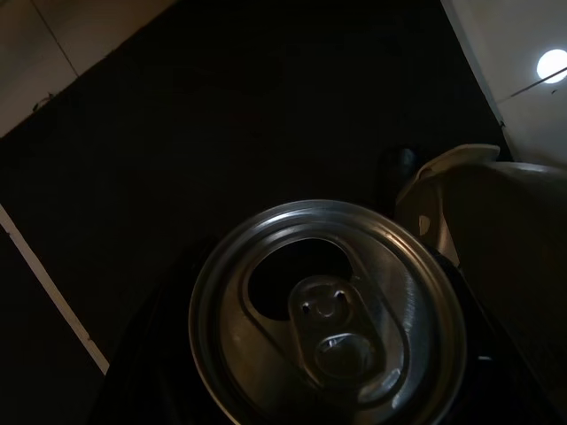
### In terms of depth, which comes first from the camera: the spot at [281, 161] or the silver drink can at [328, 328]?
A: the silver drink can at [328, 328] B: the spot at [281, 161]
A: the silver drink can at [328, 328]

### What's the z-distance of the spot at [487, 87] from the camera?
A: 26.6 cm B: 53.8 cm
B: 53.8 cm

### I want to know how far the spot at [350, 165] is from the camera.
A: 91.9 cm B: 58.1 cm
B: 58.1 cm

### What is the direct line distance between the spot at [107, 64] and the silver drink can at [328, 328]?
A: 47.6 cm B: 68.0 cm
B: 68.0 cm

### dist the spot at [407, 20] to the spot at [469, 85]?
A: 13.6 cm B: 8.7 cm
A: 13.6 cm

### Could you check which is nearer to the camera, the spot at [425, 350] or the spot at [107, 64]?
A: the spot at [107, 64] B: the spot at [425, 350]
B: the spot at [425, 350]

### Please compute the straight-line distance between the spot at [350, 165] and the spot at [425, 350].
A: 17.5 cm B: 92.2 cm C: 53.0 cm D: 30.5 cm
C: 53.0 cm

